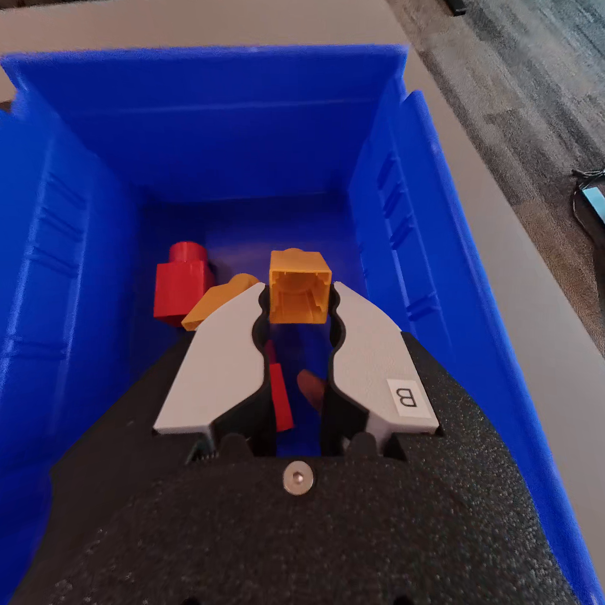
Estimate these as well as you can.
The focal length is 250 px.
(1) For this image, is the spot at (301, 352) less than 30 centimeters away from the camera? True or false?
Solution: true
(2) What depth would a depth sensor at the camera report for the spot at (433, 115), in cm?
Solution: 26.8 centimeters
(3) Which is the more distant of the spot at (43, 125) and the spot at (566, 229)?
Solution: the spot at (566, 229)
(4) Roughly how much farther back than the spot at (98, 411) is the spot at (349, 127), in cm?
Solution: 2.8 centimeters
